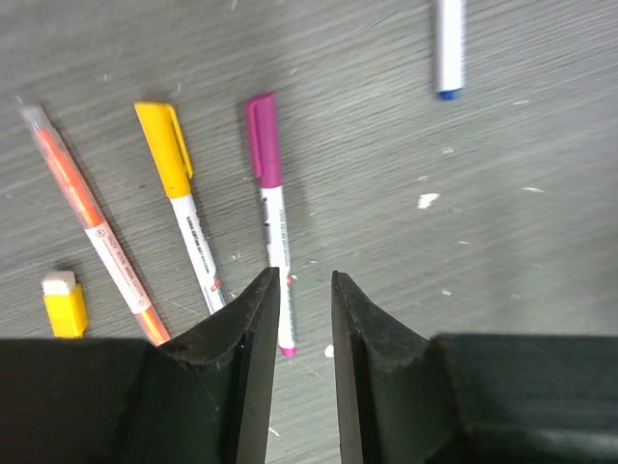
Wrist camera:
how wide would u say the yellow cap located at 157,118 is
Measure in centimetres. 1.4 centimetres.
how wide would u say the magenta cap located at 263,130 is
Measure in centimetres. 1.3 centimetres.
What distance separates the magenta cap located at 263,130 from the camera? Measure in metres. 0.165 metres.
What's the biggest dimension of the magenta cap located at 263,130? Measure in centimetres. 4.1 centimetres.
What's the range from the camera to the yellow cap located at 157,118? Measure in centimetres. 15.6 centimetres.
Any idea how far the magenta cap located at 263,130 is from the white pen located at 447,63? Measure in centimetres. 8.9 centimetres.
